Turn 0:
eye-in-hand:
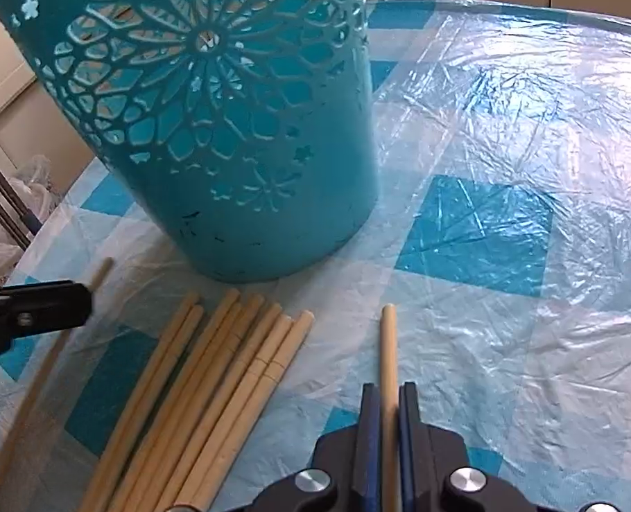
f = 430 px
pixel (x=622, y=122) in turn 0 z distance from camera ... 6.9 inches.
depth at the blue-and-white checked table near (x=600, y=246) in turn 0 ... 5.4 inches.
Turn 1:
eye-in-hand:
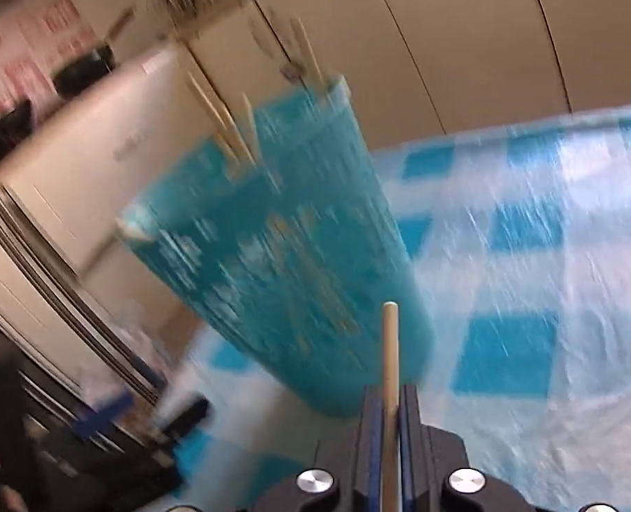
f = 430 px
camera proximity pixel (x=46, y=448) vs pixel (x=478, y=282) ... Pixel (x=46, y=448).
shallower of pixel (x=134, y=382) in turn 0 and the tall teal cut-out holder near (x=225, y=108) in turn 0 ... The tall teal cut-out holder near (x=225, y=108) in turn 0.
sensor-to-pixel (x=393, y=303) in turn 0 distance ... 5.8 inches.
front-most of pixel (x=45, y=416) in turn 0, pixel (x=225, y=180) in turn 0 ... Pixel (x=225, y=180) in turn 0.
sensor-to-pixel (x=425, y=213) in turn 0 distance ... 6.7 inches.
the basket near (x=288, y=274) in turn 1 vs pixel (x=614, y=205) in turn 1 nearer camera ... The basket near (x=288, y=274) in turn 1.
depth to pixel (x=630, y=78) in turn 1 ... 29.2 inches.
